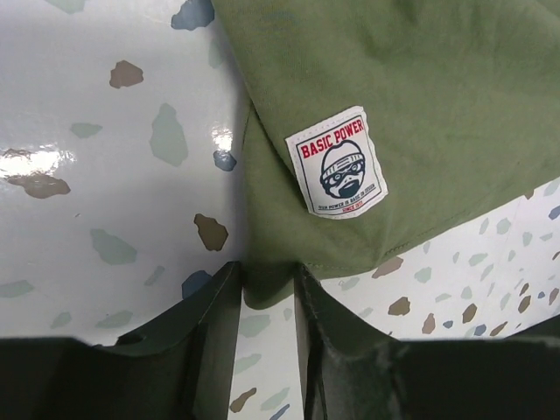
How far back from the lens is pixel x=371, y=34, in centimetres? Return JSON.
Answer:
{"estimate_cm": 12.2}
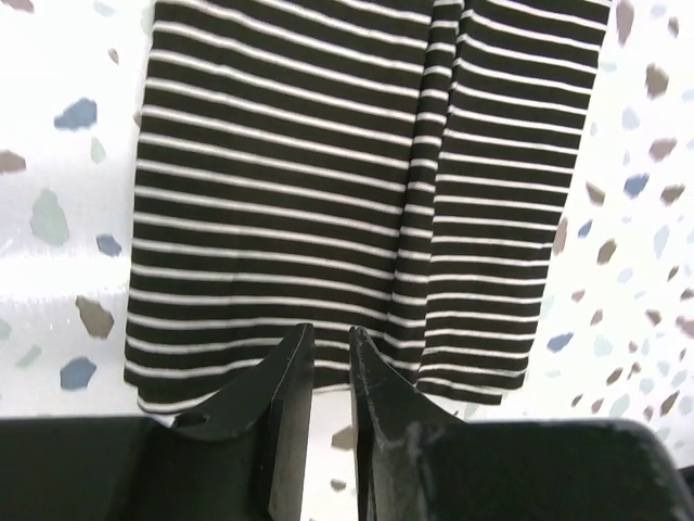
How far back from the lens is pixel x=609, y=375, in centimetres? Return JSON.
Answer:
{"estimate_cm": 28.0}
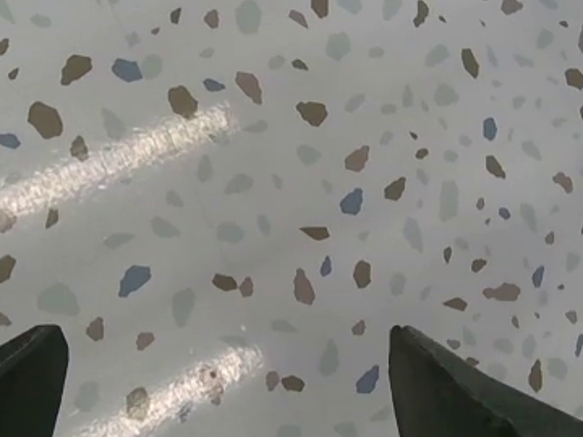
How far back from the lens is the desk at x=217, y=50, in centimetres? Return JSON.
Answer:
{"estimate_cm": 34.5}
